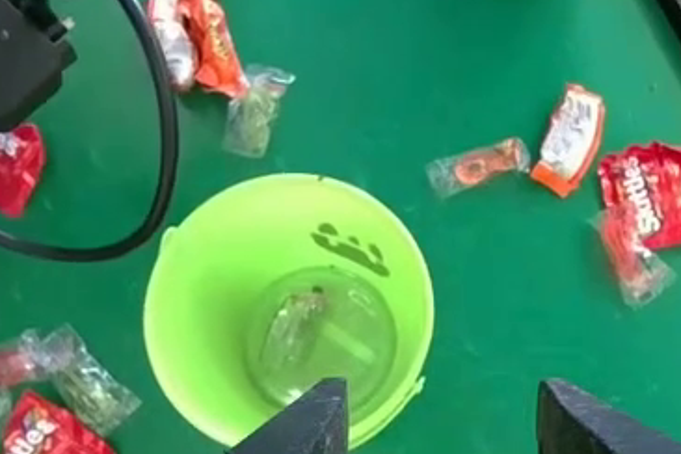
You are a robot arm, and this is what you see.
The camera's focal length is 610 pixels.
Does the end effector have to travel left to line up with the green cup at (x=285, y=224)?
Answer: Yes.
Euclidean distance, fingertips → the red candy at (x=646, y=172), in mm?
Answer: 381
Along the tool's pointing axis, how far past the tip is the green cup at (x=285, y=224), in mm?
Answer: 249
